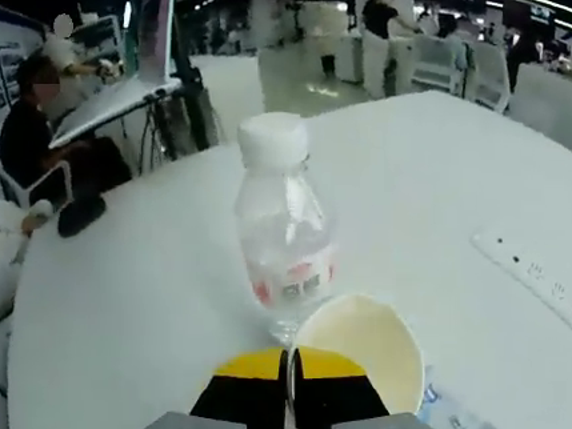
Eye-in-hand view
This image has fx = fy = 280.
far object the surface at 132,103 vs the surface at 427,23 ... surface at 427,23
deeper of the surface at 52,153 and the surface at 378,85 ... surface at 378,85
distance from camera to the surface at 234,371 (cm) ... 9
the surface at 215,241-the surface at 282,105 closer to camera ... surface at 215,241
estimated 3D distance, the surface at 132,103 to the surface at 234,371 (cm) ... 48
